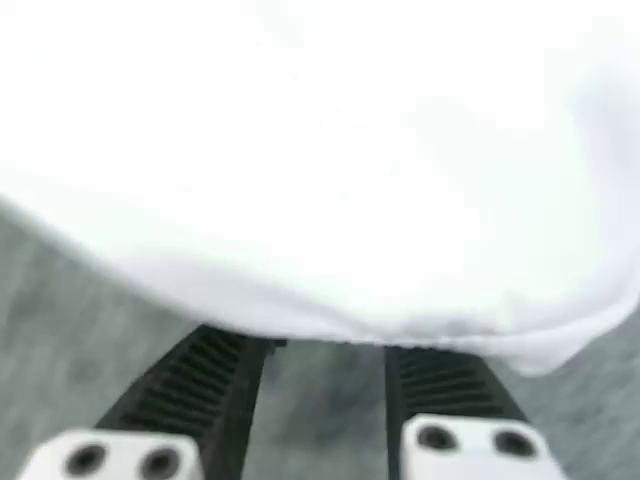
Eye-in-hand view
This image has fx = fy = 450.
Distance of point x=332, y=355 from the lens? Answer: 12.7 cm.
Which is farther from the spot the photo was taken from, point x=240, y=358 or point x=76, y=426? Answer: Point x=76, y=426.
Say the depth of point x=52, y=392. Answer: 12.1 cm.
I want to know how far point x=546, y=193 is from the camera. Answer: 11.8 cm.
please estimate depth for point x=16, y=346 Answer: 11.6 cm.
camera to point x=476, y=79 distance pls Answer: 11.2 cm.
